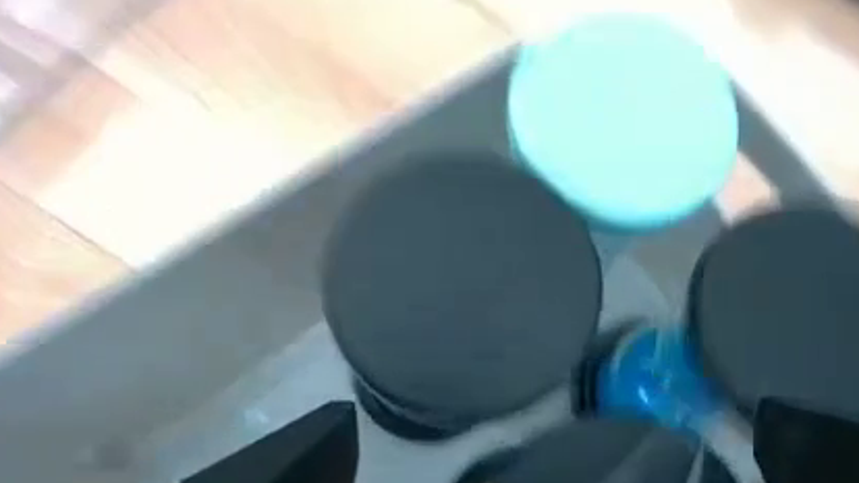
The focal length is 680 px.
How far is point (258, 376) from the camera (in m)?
0.199
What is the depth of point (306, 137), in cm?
22.4
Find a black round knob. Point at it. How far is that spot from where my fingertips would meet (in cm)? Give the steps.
Where the fingertips would meet: pixel (567, 434), depth ≈ 10.9 cm
Black round knob: pixel (459, 278), depth ≈ 11.1 cm
Ahead = object depth - fingertip depth = 11.1 - 10.9 = 0.2 cm
Right of the fingertips ≈ -1.7 cm
Down from the fingertips ≈ -2.5 cm
Total distance = sqrt(ahead^2 + right^2 + down^2) = sqrt(0.2^2 + (-1.7)^2 + (-2.5)^2) = 3.0 cm
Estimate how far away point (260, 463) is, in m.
0.081
